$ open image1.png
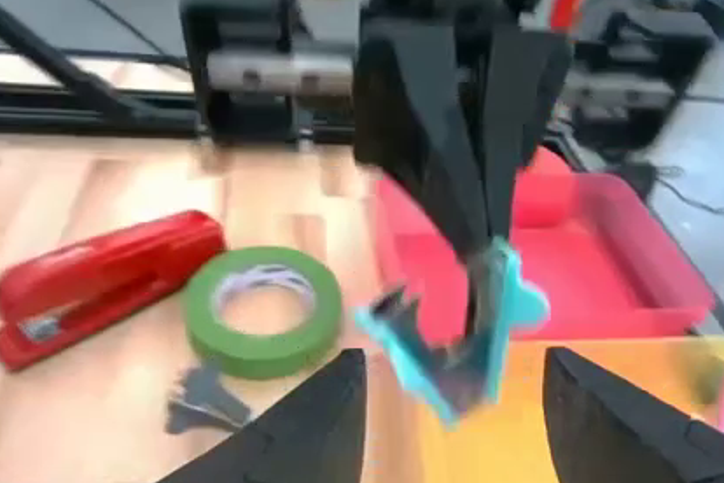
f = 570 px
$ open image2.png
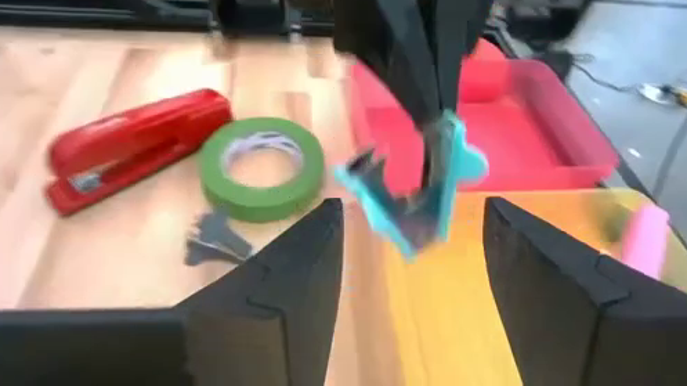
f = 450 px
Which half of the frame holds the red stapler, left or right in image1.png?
left
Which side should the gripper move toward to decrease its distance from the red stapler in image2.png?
left
